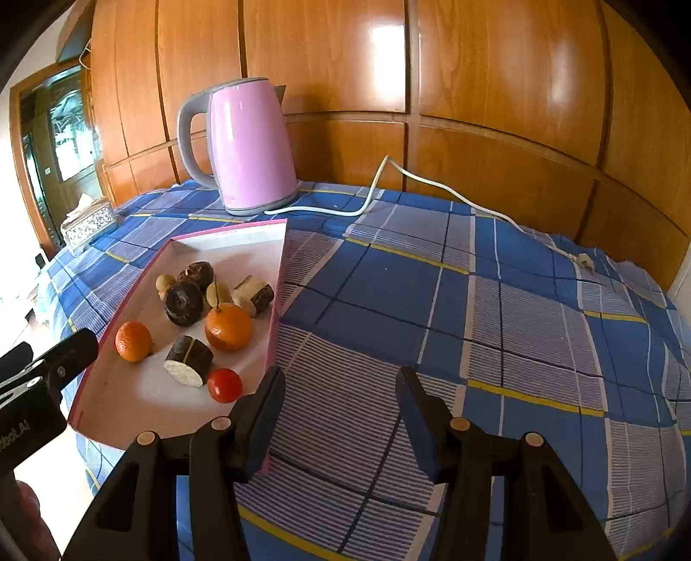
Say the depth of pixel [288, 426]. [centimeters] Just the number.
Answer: 16.3
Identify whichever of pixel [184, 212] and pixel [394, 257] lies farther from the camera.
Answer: pixel [184, 212]
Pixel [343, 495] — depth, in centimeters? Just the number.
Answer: 12.7
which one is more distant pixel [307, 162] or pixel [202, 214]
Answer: pixel [307, 162]
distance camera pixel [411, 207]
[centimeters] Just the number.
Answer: 41.5
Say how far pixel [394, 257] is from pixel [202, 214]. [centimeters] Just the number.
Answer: 38.2
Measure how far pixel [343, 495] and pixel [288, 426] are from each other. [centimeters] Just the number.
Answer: 6.0
